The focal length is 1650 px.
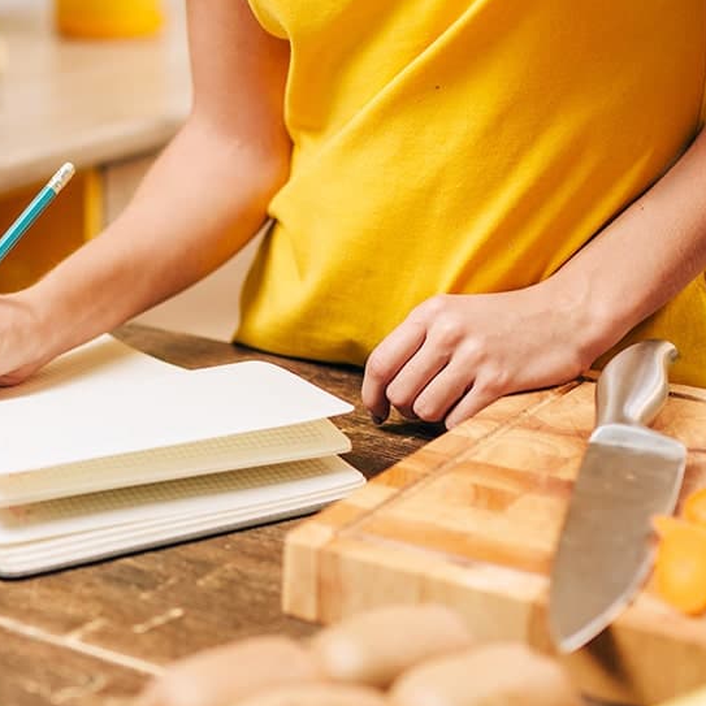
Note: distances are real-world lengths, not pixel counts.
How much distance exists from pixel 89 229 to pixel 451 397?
1.26 m

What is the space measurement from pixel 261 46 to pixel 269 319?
24cm

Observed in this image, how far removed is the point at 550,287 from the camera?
1.25 meters

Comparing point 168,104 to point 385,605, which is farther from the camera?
point 168,104

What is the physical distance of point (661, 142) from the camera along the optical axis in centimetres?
135

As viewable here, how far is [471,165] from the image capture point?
135 centimetres

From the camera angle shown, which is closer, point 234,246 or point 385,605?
point 385,605

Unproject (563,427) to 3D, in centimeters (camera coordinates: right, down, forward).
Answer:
(14, 5, 112)

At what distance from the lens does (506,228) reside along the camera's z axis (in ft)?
4.43

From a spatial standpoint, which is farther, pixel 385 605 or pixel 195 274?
pixel 195 274

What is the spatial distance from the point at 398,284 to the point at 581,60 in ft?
0.79

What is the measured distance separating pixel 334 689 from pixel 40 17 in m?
2.73

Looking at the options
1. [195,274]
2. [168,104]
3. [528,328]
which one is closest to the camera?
[528,328]

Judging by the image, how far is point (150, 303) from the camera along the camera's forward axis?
1422mm

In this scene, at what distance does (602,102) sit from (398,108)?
0.16 m

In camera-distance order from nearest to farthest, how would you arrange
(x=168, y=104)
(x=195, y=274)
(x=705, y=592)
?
(x=705, y=592)
(x=195, y=274)
(x=168, y=104)

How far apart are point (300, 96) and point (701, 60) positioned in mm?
328

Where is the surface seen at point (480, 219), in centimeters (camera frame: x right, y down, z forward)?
(10, -11, 136)

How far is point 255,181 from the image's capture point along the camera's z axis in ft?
4.88

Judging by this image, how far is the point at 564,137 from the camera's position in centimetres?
132

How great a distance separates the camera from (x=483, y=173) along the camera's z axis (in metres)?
1.35

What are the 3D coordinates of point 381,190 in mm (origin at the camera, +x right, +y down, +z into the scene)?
(23, -134, 1387)

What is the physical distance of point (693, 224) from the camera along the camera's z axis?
1.25 metres
